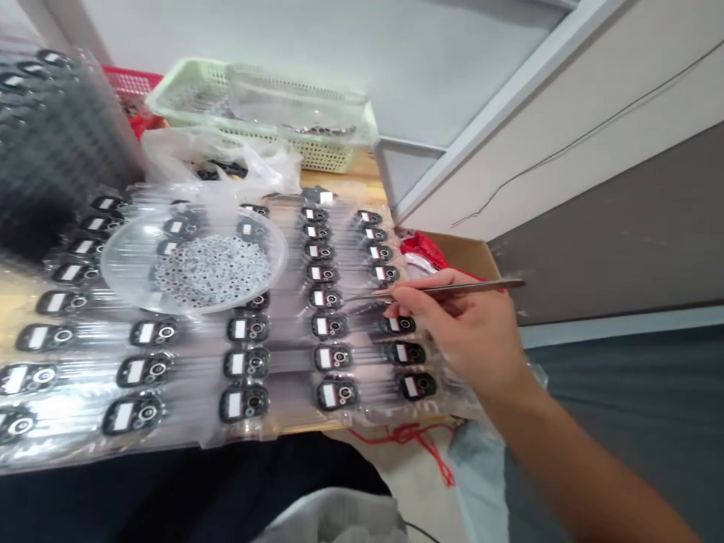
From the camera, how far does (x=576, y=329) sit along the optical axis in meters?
0.818

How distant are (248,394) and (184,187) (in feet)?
1.073

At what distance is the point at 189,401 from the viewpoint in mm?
151

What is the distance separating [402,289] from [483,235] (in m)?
1.026

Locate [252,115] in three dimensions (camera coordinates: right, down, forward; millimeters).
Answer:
(-150, -288, 301)

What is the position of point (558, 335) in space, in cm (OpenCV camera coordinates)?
(54.9, 24.3, 81.1)

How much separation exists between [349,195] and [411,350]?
0.350 meters

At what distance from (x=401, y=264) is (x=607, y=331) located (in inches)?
31.31

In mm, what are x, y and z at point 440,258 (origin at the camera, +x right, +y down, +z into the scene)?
(252, -56, 862)

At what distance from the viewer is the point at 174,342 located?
0.166 metres

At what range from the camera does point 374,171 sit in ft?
1.774

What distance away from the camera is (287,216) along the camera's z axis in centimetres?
26.5

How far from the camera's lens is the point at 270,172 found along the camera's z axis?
1.058ft

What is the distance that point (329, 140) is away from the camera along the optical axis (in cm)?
37.9

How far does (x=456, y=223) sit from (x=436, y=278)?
35.59 inches

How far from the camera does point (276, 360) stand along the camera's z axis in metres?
0.207

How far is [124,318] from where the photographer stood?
0.156 meters
